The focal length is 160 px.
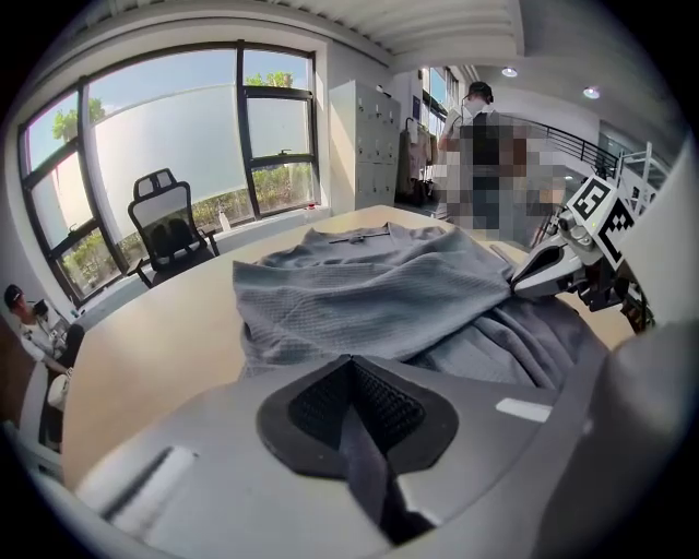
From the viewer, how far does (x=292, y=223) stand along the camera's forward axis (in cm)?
184.8

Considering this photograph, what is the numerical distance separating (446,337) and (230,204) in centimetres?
219.6

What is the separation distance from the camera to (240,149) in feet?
4.333

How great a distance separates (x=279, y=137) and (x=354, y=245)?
214.8 cm

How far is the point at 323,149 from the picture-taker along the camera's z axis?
1.755m

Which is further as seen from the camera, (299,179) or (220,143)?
(299,179)

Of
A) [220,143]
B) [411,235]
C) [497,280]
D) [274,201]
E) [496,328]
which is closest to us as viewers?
[496,328]

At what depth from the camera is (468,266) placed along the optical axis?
0.821ft

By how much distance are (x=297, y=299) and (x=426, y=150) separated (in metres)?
3.620

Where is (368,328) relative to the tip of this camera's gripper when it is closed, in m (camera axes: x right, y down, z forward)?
(0.012, -0.003, 0.045)

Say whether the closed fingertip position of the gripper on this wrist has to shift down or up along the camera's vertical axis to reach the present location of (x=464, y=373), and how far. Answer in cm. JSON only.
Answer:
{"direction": "down", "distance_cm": 2.8}

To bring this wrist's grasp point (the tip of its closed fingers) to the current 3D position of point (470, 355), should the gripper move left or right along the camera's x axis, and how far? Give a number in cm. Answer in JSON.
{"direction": "right", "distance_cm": 10.4}

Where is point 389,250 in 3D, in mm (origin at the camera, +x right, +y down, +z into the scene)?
(82, -51, 316)

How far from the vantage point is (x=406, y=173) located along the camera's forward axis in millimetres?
2449

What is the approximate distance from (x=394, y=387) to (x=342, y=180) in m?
2.092

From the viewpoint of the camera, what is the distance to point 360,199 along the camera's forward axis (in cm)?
184.0

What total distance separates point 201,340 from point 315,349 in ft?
0.484

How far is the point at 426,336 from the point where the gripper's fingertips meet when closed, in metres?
0.071

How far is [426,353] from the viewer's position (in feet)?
0.436

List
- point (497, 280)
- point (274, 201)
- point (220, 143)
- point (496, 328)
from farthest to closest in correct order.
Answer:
point (274, 201), point (220, 143), point (497, 280), point (496, 328)

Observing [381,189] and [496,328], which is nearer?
[496,328]

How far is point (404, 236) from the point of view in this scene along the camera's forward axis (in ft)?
1.175

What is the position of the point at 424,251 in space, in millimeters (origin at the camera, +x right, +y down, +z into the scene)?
(135, -43, 274)

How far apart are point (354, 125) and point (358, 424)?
6.713ft

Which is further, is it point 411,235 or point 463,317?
point 411,235

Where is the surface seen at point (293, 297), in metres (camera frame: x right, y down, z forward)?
(-0.062, 0.024, 0.180)

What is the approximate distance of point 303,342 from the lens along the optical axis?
131 mm
